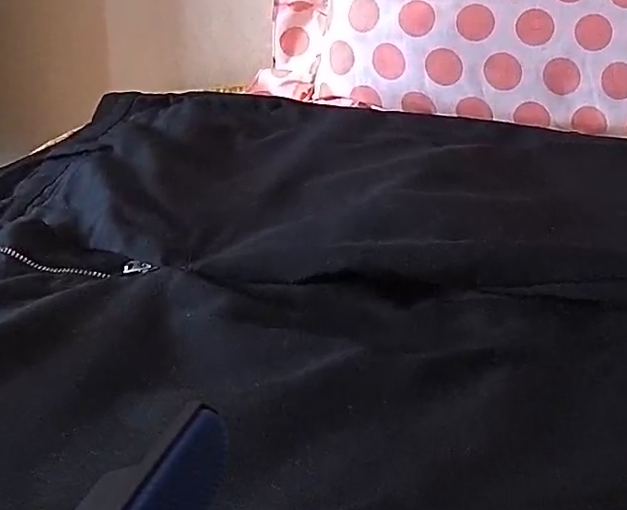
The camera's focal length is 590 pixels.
If I'm looking through this camera, how far away is pixel x=122, y=268? Use centimeters.
about 25.4 cm
If I'm looking through this camera, how far away is pixel x=66, y=7? Use centimeters.
about 64.6 cm
If I'm looking through this camera, how far away is pixel x=301, y=266? Use centimeters.
about 22.9 cm
